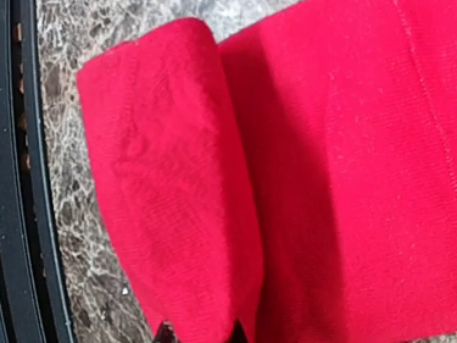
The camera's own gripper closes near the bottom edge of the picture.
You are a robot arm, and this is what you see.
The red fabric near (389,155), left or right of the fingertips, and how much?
Right 4 centimetres

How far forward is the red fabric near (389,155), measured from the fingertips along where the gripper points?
About 2 centimetres

